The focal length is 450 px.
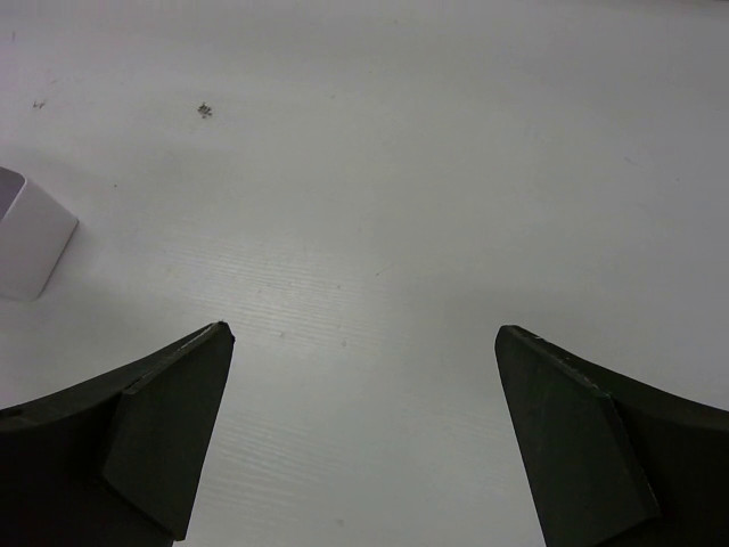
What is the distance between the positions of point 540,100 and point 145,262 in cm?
41.9

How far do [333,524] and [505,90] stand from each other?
1.414 ft

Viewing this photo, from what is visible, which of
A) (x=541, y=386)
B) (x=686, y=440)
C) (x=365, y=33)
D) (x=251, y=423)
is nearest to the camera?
(x=686, y=440)

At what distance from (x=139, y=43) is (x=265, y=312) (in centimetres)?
38.5

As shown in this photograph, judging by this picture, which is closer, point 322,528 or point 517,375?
point 517,375

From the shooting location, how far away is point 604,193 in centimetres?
40.8

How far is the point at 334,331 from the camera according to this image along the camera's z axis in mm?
375

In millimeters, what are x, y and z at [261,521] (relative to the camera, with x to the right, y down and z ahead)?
(-72, 181, 323)

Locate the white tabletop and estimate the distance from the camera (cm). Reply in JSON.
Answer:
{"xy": [376, 172], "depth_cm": 43.4}

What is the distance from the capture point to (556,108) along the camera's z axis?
1.476 feet

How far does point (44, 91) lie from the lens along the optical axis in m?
0.508

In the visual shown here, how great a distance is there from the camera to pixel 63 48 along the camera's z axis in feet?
1.753

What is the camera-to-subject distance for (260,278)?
39.8 centimetres

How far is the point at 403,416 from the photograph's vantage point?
0.344m

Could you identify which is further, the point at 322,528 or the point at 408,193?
the point at 408,193

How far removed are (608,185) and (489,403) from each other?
0.233m

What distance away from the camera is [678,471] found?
0.062 metres

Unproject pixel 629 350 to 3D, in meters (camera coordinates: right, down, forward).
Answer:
(0.212, 0.062, 0.351)
